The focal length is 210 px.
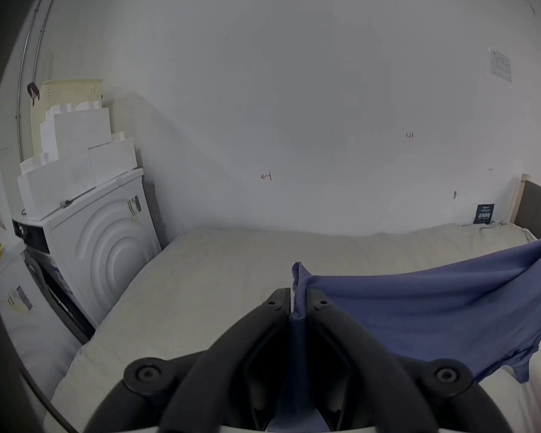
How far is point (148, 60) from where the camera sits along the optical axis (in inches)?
28.15

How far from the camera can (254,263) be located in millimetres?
753

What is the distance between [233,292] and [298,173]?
53.9 centimetres

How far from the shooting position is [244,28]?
0.616 meters

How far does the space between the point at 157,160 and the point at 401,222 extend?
1266 millimetres

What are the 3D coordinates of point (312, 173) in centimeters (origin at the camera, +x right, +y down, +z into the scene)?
(17.8, -18.1, 85.5)

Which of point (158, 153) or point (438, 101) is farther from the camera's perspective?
point (158, 153)

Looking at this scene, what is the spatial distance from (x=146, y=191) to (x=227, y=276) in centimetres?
71.3

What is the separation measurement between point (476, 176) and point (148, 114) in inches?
68.67

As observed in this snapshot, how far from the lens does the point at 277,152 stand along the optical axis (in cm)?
83.9

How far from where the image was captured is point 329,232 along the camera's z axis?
0.959m

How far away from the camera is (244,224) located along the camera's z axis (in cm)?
101.1

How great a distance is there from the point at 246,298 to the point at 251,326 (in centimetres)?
56.4

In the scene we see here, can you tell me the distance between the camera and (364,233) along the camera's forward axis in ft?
3.071

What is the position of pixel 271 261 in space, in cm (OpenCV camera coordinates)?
(0.1, 16.8, 76.4)

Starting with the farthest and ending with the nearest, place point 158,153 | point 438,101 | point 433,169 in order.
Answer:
1. point 158,153
2. point 433,169
3. point 438,101

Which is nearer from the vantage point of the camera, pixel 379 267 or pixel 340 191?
pixel 379 267

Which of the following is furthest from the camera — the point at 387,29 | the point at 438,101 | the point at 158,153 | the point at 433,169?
the point at 158,153

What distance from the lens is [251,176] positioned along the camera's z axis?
902 mm

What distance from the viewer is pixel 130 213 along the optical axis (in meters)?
0.790

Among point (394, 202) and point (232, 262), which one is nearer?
point (232, 262)

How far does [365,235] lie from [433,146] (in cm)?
54.4

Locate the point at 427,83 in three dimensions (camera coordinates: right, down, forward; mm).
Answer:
(665, -573, 590)
